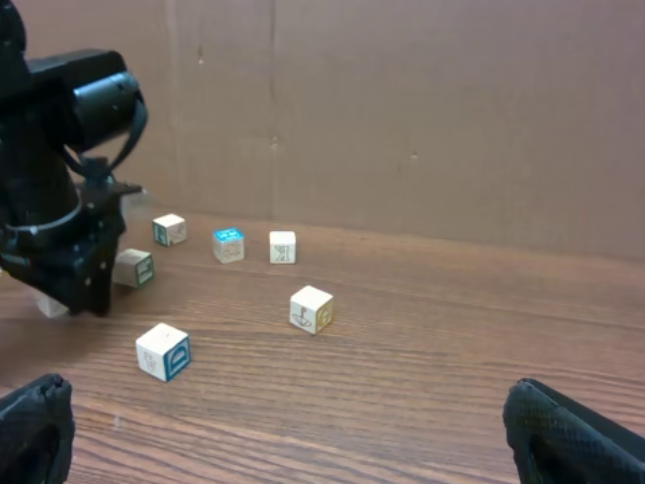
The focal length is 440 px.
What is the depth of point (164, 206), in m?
0.689
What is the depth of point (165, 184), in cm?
67.3
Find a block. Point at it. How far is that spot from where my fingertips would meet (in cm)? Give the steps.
Where the fingertips would meet: at (297, 400), depth ≈ 9.5 cm
Block: at (163, 350), depth ≈ 33.9 cm
Forward = object depth - fingertip depth = 33.9 - 9.5 = 24.4 cm
Right of the fingertips ≈ -10.5 cm
Down from the fingertips ≈ 5.1 cm
Straight-line distance = √(forward² + right² + down²) = √(24.4² + (-10.5)² + 5.1²) = 27.0 cm
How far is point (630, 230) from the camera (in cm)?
56.1
